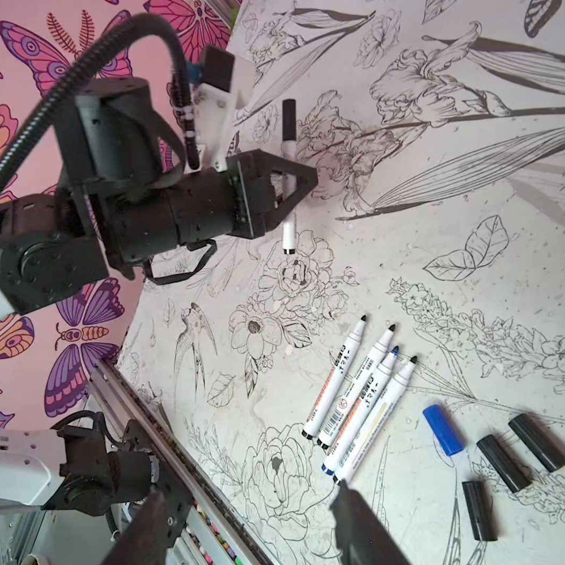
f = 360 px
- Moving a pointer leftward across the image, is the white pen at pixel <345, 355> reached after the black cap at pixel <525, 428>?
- Yes
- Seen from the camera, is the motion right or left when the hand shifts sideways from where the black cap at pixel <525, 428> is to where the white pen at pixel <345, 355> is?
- Left
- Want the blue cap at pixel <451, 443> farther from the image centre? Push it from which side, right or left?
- Left
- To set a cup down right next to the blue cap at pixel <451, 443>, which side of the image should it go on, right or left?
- Right
